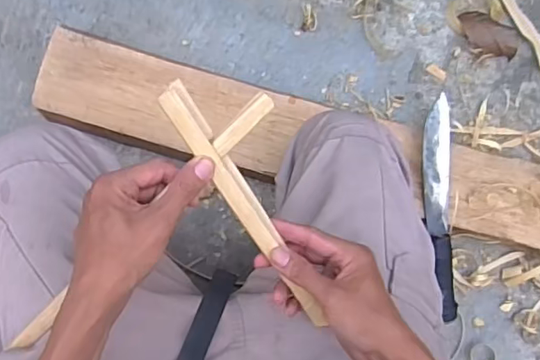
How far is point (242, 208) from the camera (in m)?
0.429
